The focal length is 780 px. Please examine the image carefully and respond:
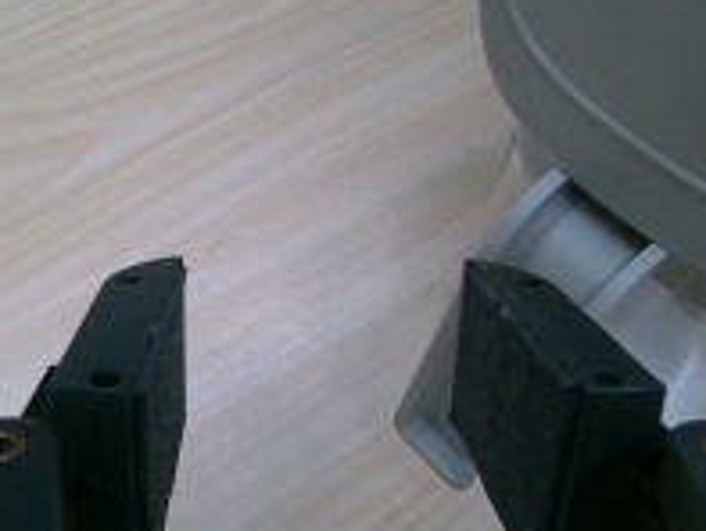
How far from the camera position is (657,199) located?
119 mm

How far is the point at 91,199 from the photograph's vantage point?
9.12 inches

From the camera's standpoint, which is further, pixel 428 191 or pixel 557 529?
pixel 428 191

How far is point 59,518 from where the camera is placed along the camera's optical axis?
62 millimetres

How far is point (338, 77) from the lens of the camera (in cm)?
28.0

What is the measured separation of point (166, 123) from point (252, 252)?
0.060m

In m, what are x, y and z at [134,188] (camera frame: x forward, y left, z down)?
(0.237, 0.068, -0.024)

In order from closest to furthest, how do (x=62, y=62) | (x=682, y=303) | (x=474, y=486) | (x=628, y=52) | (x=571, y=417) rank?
(x=571, y=417)
(x=628, y=52)
(x=682, y=303)
(x=474, y=486)
(x=62, y=62)

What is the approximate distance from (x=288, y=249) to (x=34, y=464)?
0.164m

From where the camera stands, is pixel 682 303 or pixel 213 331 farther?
pixel 213 331

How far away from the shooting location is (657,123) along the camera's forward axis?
0.113 metres

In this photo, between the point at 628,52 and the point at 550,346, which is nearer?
the point at 550,346

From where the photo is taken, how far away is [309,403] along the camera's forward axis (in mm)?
202

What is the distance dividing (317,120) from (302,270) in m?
0.063

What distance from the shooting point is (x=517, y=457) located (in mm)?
94

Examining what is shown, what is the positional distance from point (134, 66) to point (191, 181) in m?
0.057

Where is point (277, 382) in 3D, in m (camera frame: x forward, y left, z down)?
(0.204, 0.020, 0.031)

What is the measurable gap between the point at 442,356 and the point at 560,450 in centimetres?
6.8

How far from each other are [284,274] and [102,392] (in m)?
0.150

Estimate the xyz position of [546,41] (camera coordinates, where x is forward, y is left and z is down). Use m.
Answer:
(0.119, -0.027, -0.032)

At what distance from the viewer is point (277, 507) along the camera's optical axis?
18.3cm

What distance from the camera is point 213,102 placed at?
26.4 cm

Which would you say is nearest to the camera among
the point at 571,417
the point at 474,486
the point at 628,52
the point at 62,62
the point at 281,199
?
the point at 571,417
